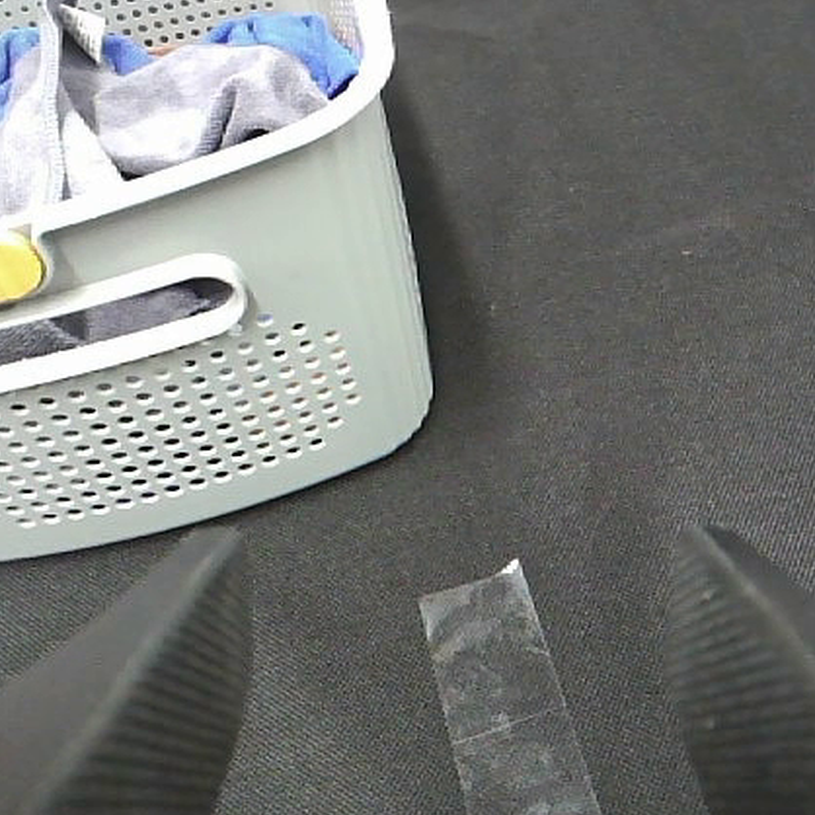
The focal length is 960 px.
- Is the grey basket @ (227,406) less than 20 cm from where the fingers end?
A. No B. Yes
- A. No
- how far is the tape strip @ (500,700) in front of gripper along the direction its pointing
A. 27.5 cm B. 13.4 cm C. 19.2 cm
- C. 19.2 cm
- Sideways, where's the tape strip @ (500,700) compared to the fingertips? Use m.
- 0.019 m to the right
